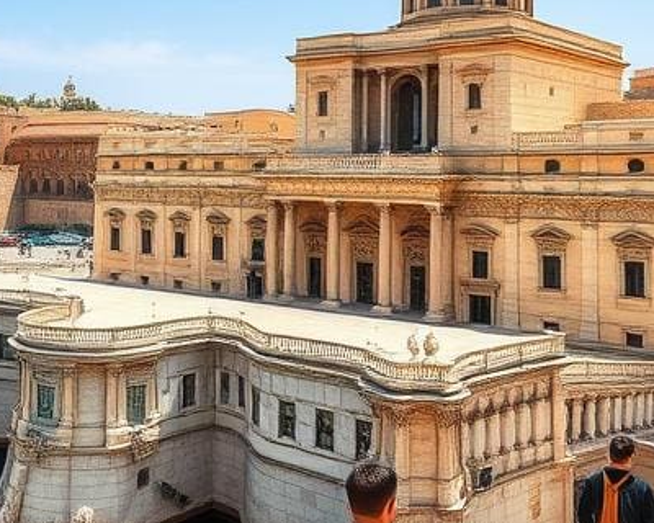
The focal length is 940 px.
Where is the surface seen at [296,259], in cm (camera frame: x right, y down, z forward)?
(-152, -18, 4507)

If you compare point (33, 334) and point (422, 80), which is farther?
point (422, 80)

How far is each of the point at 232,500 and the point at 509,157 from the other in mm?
17762

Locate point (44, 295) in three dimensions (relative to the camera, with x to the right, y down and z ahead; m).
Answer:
(-11.12, 1.37, 36.33)

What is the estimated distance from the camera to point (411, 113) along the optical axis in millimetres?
45804

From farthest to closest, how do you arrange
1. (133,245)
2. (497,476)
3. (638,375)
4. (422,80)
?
(133,245) > (422,80) > (638,375) > (497,476)

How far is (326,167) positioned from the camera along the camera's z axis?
41939mm

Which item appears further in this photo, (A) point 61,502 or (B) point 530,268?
(B) point 530,268

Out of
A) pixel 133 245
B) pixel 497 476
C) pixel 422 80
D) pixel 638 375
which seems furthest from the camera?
pixel 133 245

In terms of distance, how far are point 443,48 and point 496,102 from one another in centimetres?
340

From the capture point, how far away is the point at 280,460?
95.2ft

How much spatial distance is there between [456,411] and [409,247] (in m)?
18.1

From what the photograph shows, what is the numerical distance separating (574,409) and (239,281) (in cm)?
1989

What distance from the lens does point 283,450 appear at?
95.2 ft

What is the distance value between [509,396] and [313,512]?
6466 millimetres

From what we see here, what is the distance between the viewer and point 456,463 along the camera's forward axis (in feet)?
84.6

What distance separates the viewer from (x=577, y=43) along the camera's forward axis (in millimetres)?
44558

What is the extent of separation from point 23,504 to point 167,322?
7119mm

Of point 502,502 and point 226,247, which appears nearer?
point 502,502

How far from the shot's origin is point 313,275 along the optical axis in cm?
4553

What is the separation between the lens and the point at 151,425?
3078 cm

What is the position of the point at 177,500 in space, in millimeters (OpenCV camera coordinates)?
(-5105, 7901, 32426)

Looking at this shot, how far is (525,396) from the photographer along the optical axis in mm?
28844
